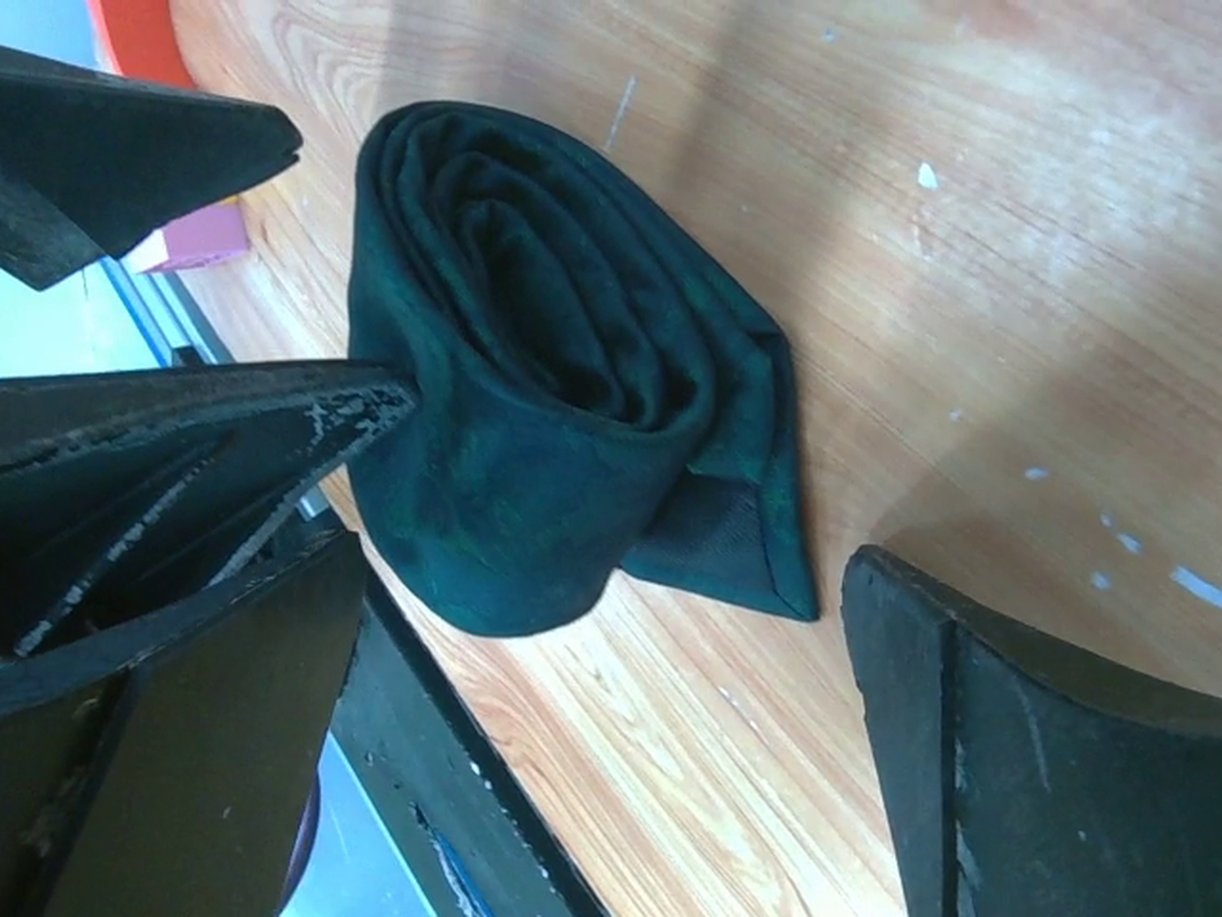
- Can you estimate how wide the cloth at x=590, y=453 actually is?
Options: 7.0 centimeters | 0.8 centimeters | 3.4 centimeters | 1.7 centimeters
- 7.0 centimeters
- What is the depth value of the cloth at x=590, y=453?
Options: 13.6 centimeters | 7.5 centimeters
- 13.6 centimeters
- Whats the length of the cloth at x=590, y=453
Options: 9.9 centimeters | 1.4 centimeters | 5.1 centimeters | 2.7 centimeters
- 9.9 centimeters
